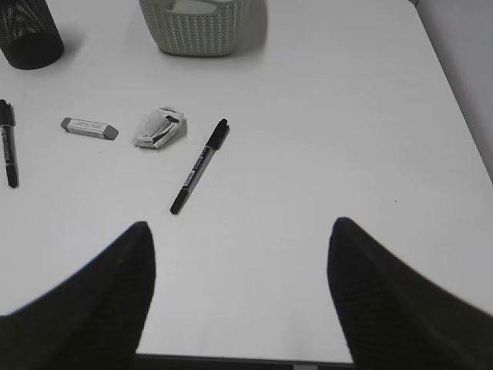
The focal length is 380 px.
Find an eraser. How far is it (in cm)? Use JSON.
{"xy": [75, 126], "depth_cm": 44.9}
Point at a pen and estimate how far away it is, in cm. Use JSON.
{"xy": [212, 146], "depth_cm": 43.8}
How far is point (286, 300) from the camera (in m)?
0.341
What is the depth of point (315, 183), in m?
0.419
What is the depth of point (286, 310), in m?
0.336
